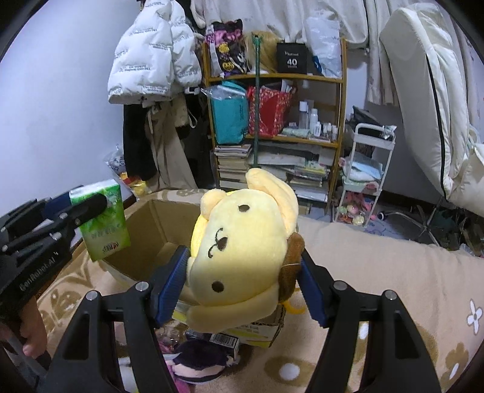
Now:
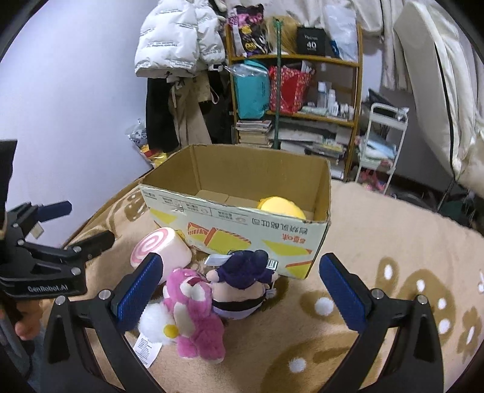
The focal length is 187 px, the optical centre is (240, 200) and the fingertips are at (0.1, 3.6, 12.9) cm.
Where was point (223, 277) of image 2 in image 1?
[180, 362]
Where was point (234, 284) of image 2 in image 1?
[191, 366]
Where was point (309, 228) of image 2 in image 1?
[260, 327]
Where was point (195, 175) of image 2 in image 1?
[159, 231]
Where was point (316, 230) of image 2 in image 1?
[268, 329]
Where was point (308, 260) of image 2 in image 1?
[267, 340]
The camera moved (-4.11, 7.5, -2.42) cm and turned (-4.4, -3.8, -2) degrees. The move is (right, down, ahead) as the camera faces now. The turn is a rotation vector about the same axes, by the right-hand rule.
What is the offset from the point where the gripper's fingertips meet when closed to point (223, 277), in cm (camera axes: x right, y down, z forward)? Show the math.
Match in image 1: (180, 362)
Lens distortion: too large to triangulate
Estimated depth ≈ 16.4 cm
Right of the camera ≈ -1.6 cm
Down from the camera ≈ 7.2 cm
Offset = (right, down, depth) − fingertips = (-1.6, 7.2, 16.4) − (0.1, 3.6, 12.9) = (-1.7, 3.6, 3.5) cm
Between the fingers? no
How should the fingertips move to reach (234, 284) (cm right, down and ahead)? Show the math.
Match in image 1: (191, 366)
Lens distortion: too large to triangulate
Estimated depth ≈ 16.6 cm
Right of the camera ≈ -0.6 cm
Down from the camera ≈ 8.0 cm
Offset = (right, down, depth) − fingertips = (-0.6, 8.0, 16.6) − (0.1, 3.6, 12.9) = (-0.7, 4.4, 3.7) cm
Between the fingers? no
